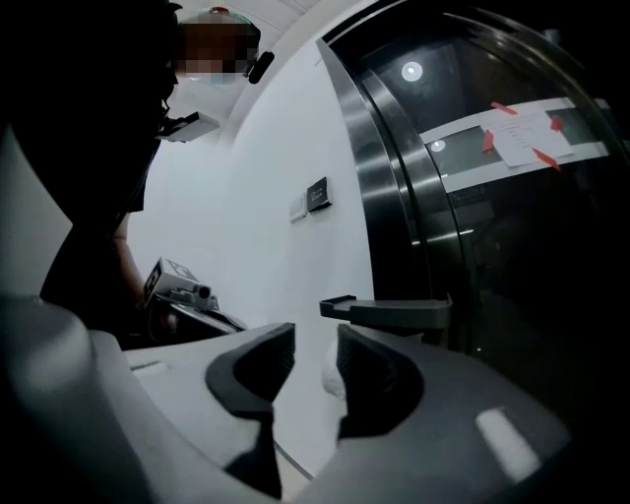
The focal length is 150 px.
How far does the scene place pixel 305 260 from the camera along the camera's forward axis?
0.46m

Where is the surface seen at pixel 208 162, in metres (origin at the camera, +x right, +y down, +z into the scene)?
(-1.845, -1.519, 1.988)

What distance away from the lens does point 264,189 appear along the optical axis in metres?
0.73

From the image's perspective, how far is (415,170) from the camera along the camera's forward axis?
38.1cm

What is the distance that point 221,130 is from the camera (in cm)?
231.9

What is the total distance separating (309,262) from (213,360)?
403 millimetres

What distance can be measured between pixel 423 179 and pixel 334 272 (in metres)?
0.39

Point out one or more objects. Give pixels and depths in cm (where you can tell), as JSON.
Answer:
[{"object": "holder", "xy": [398, 314], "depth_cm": 13.8}, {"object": "roll", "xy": [327, 378]}]

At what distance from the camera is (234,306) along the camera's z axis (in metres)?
0.89

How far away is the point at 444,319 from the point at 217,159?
3120mm

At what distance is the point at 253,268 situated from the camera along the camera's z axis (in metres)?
0.72

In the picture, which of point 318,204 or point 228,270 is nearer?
point 318,204

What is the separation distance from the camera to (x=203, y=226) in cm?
165.7

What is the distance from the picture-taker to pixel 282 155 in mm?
656

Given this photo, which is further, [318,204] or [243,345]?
[318,204]

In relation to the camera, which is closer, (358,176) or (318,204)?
(358,176)

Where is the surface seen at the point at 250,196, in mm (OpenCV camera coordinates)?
(-413, -348, 860)

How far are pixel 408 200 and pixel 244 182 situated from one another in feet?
3.59
